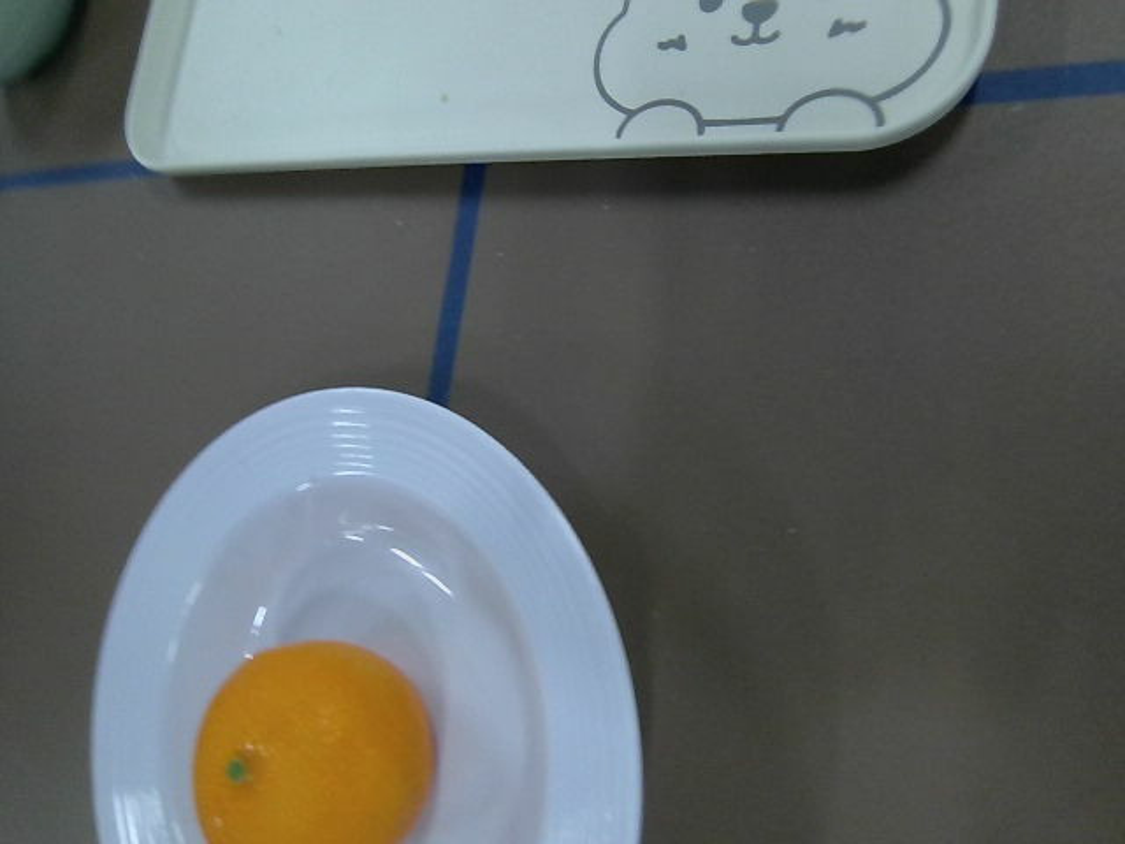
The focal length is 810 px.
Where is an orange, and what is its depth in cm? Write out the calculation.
Pixel: (313, 751)
Opposite edges: (197, 742), (433, 742)
Span in the image = 433 - 197 = 236 px
True span ≈ 7.1 cm
Depth = focal length × true span / span in the image = 810 × 7.1 / 236 = 24.4 cm
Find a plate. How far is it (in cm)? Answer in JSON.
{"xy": [361, 517], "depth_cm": 28.5}
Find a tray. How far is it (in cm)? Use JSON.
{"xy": [243, 83], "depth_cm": 38.2}
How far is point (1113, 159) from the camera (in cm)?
21.6
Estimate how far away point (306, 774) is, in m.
0.230
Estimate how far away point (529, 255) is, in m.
0.295
